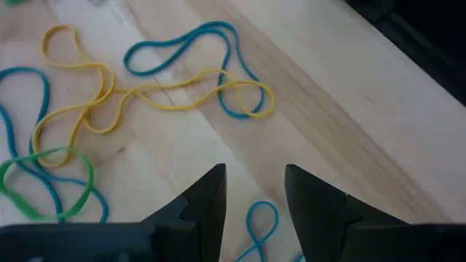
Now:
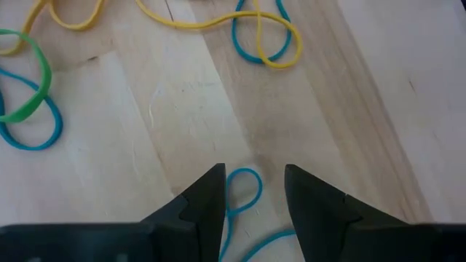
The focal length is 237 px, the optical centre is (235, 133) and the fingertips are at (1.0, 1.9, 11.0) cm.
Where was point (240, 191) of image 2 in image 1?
[262, 223]
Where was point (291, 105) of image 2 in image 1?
[280, 140]
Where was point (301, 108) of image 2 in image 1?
[288, 141]
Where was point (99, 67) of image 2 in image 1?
[127, 154]
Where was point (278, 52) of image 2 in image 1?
[257, 105]
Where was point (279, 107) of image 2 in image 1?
[272, 144]
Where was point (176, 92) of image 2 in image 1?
[188, 156]
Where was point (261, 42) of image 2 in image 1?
[243, 102]
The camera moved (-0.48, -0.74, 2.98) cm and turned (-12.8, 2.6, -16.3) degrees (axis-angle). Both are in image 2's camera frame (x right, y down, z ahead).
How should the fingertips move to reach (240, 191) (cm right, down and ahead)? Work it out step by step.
Same point in image 1: (262, 223)
Lens distortion: small
Without the rotation = (262, 223) rotated by (12.8, -2.6, 16.3) degrees = (232, 169)
Parallax in y = 169 - 191 = -22 px
Pixels from centre = 169 - 133 = 36 px
Depth = (focal length * move down - pixels from centre * move ahead) / parallax = (237 * (-0.74) - 36 * 2.98) / (-22) = (-175.38 - 107.28) / (-22) = -282.66 / (-22) = 12.8 cm
Right of the camera = (x - centre x) * depth / focal length = (240 - 235) * 12.8 / 237 = 0.3 cm
Down from the camera = (y - centre y) * depth / focal length = (191 - 133) * 12.8 / 237 = 3.1 cm
From the fingertips = (right, down, depth) - fingertips = (0.3, 3.1, 12.8) - (1.0, 1.9, 11.0) = (-0.7, 1.2, 1.8) cm
Between the fingers? no
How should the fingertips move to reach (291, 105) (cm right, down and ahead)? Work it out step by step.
Same point in image 1: (280, 140)
Lens distortion: small
Without the rotation = (280, 140) rotated by (12.8, -2.6, 16.3) degrees = (273, 98)
Parallax in x = 273 - 291 = -18 px
Pixels from centre = 273 - 235 = 38 px
Depth = (focal length * move right - pixels from centre * move ahead) / parallax = (237 * (-0.48) - 38 * 2.98) / (-18) = (-113.76 - 113.24) / (-18) = -227 / (-18) = 12.6 cm
Right of the camera = (x - centre x) * depth / focal length = (291 - 235) * 12.6 / 237 = 3.0 cm
Down from the camera = (y - centre y) * depth / focal length = (105 - 133) * 12.6 / 237 = -1.5 cm
From the fingertips = (right, down, depth) - fingertips = (3.0, -1.5, 12.6) - (1.0, 1.9, 11.0) = (2.0, -3.4, 1.6) cm
Between the fingers? no
